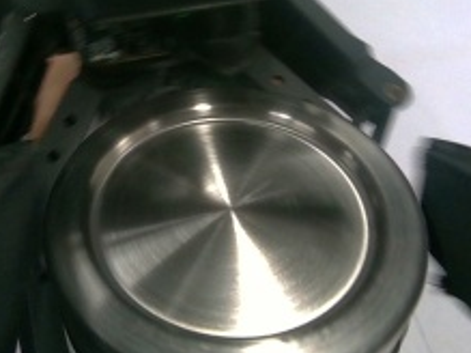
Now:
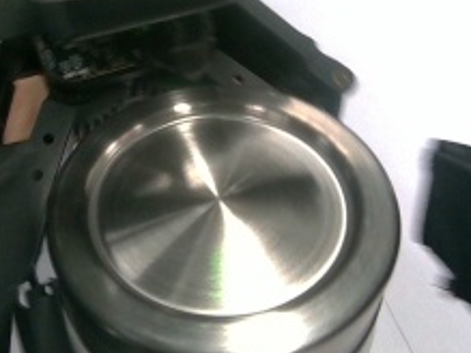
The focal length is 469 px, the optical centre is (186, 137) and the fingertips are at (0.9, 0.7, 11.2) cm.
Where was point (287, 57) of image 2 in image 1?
[335, 60]
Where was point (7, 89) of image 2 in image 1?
[39, 64]
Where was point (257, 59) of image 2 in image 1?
[303, 59]
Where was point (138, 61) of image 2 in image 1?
[172, 50]
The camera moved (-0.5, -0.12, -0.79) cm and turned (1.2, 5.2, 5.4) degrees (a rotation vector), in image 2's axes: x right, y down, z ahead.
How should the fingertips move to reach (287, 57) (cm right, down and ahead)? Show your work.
In image 1: (335, 60)
Lens distortion: small
With the camera's turn undone = (335, 60) rotated by (-1.2, -5.2, -5.4) degrees = (282, 60)
Parallax in x = 282 - 287 = -5 px, too small to triangulate
Depth: about 14.6 cm
Right of the camera = (x - centre x) * depth / focal length = (287 - 186) * 14.6 / 469 = 3.1 cm
Down from the camera = (y - centre y) * depth / focal length = (57 - 137) * 14.6 / 469 = -2.5 cm
Offset = (right, down, depth) - fingertips = (3.1, -2.5, 14.6) - (0.9, 0.7, 11.2) = (2.2, -3.2, 3.4) cm
Between the fingers? no
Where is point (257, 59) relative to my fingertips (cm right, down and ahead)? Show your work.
In image 1: (303, 59)
Lens distortion: small
With the camera's turn undone = (303, 59) rotated by (-1.2, -5.2, -5.4) degrees = (251, 62)
Parallax in x = 251 - 257 = -6 px, too small to triangulate
Depth: about 15.3 cm
Right of the camera = (x - centre x) * depth / focal length = (257 - 186) * 15.3 / 469 = 2.3 cm
Down from the camera = (y - centre y) * depth / focal length = (59 - 137) * 15.3 / 469 = -2.5 cm
Offset = (right, down, depth) - fingertips = (2.3, -2.5, 15.3) - (0.9, 0.7, 11.2) = (1.4, -3.2, 4.1) cm
Between the fingers? no
